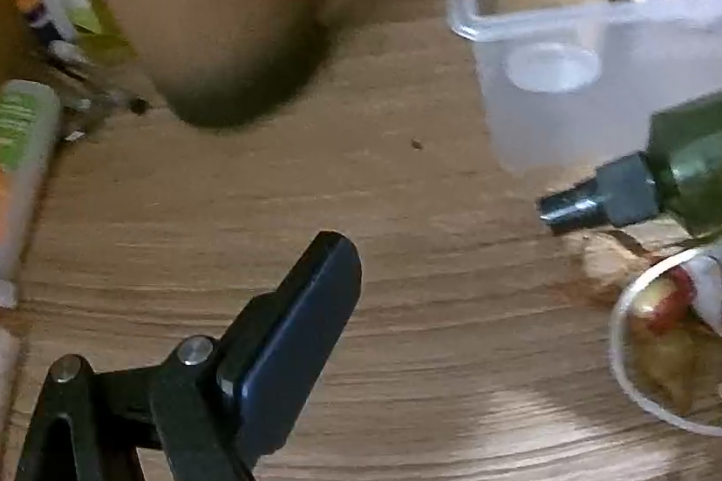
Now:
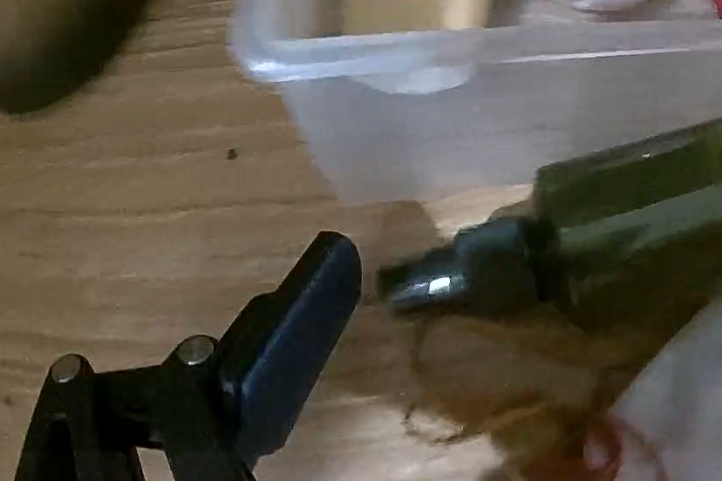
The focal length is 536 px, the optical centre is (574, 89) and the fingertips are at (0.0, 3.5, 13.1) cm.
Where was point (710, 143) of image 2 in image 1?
out of view
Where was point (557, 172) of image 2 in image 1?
[665, 114]
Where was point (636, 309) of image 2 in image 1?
out of view
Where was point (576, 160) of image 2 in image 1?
[679, 105]
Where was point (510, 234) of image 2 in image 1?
[635, 164]
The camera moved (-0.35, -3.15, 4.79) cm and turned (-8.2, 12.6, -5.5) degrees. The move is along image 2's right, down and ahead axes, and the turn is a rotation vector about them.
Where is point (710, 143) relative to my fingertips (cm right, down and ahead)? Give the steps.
Match in image 1: out of view, so can't triangulate
Depth by eye ≈ 11.7 cm
Right of the camera = (x − centre x) × depth / focal length = (710 − 574) × 11.7 / 536 = 3.0 cm
Down from the camera = (y − centre y) × depth / focal length = (143 − 89) × 11.7 / 536 = 1.2 cm
From the fingertips = (right, down, depth) − fingertips = (3.0, 1.2, 11.7) − (0.0, 3.5, 13.1) = (3.0, -2.3, -1.4) cm
Would the fingertips close on that exact spot? no
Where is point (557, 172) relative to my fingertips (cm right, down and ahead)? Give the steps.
Match in image 1: (665, 114)
Lens distortion: small
Corrected for the turn = (665, 114) rotated by (8.2, -12.6, 5.5) degrees = (547, 40)
Disparity in y = 40 − 172 = -132 px
Pixels from centre = 40 − 89 = -49 px
Depth = (focal length × move down − pixels from centre × move ahead) / disparity = (536 × (-3.15) − (-49) × 4.79) / (-132) = (-1688.4 − (-234.71)) / (-132) = -1453.69 / (-132) = 11.0 cm
Right of the camera = (x − centre x) × depth / focal length = (557 − 574) × 11.0 / 536 = -0.3 cm
Down from the camera = (y − centre y) × depth / focal length = (172 − 89) × 11.0 / 536 = 1.7 cm
From the fingertips = (right, down, depth) − fingertips = (-0.3, 1.7, 11.0) − (0.0, 3.5, 13.1) = (-0.3, -1.8, -2.1) cm
Would the fingertips close on that exact spot? no
